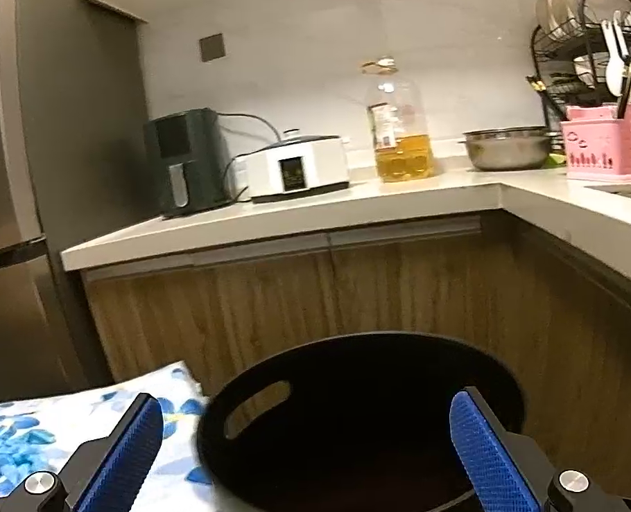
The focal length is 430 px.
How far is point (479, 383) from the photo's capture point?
303 millimetres

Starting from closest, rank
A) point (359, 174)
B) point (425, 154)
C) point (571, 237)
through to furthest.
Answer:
point (571, 237) < point (425, 154) < point (359, 174)

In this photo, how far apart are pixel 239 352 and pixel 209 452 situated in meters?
0.647

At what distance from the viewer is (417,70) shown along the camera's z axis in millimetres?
1207

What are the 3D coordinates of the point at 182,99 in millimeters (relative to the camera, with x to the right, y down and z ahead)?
(-452, -543, 1329)

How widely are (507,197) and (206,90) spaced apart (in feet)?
3.447

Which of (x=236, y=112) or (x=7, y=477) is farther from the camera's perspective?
(x=236, y=112)

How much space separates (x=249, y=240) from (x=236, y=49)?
31.68 inches

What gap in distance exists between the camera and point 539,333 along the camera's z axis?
630 millimetres

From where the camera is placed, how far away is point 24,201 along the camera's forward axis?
30.92 inches

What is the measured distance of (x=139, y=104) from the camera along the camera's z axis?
129.6 cm

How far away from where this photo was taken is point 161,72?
51.98 inches

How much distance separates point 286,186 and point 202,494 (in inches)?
31.61

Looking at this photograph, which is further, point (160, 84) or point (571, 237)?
point (160, 84)

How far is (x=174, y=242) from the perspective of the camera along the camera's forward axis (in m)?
0.839

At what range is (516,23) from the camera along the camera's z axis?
1.108 metres

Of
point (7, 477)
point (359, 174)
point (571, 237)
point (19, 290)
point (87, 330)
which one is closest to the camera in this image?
point (7, 477)

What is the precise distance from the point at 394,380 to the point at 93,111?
112.0 centimetres

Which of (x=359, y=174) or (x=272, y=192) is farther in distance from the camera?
(x=359, y=174)

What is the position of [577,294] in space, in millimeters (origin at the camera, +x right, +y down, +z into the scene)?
(335, 43, 463)

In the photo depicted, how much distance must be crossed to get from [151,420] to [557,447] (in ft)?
2.125

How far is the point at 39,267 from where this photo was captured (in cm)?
81.6

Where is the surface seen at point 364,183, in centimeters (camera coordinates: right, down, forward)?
(12.5, -18.6, 107.3)
